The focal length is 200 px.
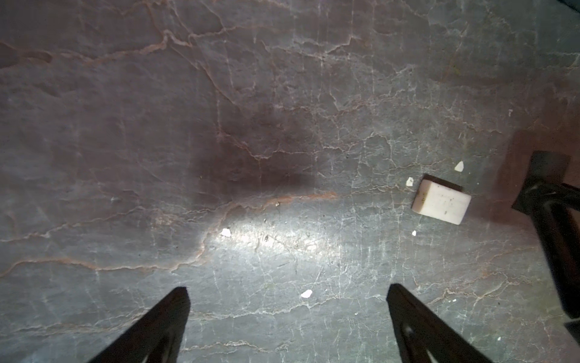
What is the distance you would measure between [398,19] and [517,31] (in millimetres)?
105

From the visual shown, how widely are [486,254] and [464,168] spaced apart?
9.6cm

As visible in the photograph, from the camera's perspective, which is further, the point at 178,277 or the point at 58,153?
the point at 178,277

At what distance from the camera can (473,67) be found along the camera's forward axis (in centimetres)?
15.2

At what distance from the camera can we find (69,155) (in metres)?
0.11

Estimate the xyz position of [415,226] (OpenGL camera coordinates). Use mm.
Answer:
(108, -37, -171)

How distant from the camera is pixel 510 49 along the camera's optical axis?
0.513 feet

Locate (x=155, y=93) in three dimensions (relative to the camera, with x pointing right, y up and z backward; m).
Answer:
(-0.072, 0.045, -0.111)

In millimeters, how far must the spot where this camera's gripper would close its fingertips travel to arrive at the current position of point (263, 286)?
63

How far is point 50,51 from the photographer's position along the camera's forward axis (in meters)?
0.10

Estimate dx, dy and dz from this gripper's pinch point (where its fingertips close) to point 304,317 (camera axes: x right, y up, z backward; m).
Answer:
(0.014, -0.054, -0.070)

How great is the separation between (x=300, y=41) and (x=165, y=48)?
75 mm

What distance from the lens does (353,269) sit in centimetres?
16.6

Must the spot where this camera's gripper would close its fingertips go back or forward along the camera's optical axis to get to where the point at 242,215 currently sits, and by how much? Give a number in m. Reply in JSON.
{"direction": "forward", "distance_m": 0.041}

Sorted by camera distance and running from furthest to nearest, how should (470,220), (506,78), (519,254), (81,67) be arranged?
1. (519,254)
2. (470,220)
3. (506,78)
4. (81,67)

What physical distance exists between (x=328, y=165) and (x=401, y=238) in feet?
0.30

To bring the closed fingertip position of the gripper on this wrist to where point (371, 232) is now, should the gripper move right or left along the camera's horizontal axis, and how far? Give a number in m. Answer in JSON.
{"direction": "right", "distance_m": 0.067}

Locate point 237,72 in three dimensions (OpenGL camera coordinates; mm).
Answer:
(-29, 58, -118)

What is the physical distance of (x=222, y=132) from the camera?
0.12 m

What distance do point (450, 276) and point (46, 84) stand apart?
0.32m

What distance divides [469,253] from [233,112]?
24.0cm

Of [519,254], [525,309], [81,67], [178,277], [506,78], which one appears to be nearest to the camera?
[81,67]

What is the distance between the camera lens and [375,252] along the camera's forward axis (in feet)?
0.55

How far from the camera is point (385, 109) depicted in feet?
0.47

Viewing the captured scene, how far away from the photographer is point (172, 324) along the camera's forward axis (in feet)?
0.27

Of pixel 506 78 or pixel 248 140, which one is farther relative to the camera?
pixel 506 78

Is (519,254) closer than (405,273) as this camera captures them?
No
